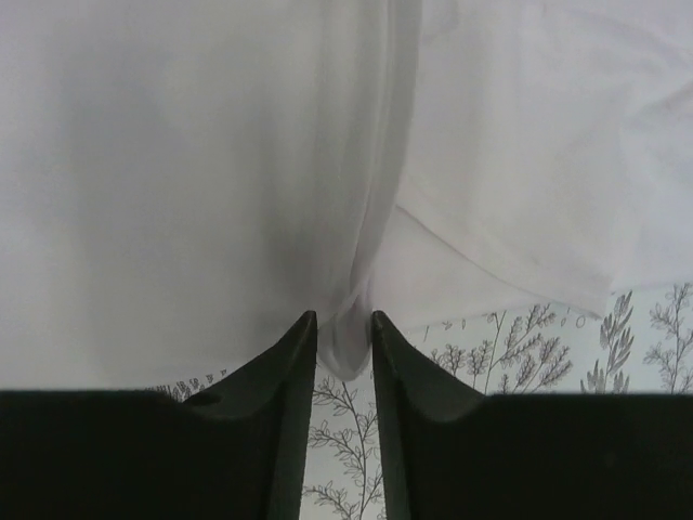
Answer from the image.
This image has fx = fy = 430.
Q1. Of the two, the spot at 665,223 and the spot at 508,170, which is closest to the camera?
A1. spot at 508,170

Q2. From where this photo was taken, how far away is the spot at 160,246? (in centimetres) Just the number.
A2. 15.5

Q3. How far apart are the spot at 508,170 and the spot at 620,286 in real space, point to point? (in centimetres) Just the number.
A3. 10.2

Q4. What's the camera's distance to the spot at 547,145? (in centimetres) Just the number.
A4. 18.7

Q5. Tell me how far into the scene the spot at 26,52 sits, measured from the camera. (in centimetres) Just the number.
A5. 13.0

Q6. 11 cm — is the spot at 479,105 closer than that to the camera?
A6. no

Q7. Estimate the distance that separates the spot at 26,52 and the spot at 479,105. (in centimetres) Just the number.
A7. 15.8

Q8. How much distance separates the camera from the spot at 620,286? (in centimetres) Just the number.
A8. 22.6

